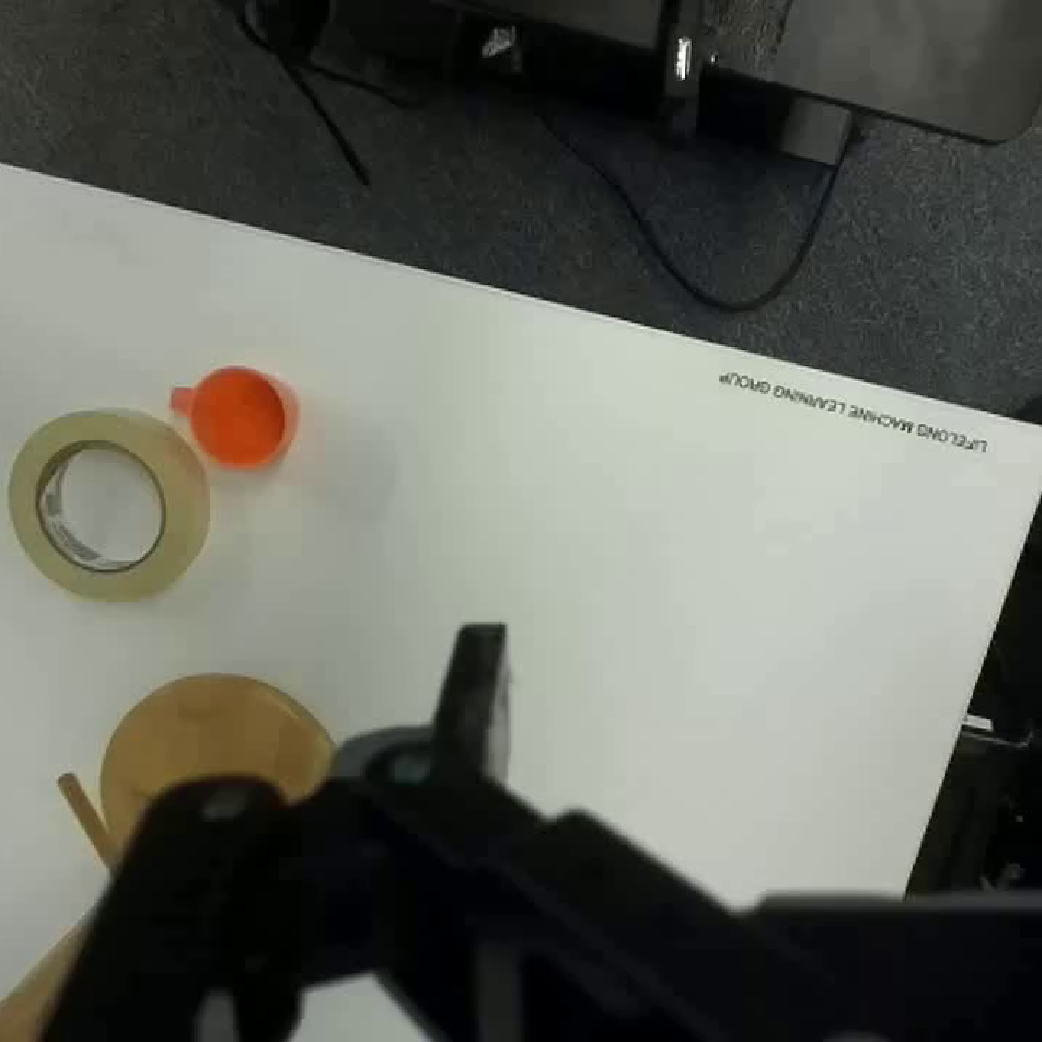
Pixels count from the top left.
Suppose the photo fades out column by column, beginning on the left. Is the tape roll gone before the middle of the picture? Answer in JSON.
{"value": "yes"}
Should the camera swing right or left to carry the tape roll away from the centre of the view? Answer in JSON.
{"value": "right"}
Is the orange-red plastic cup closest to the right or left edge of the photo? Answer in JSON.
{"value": "left"}
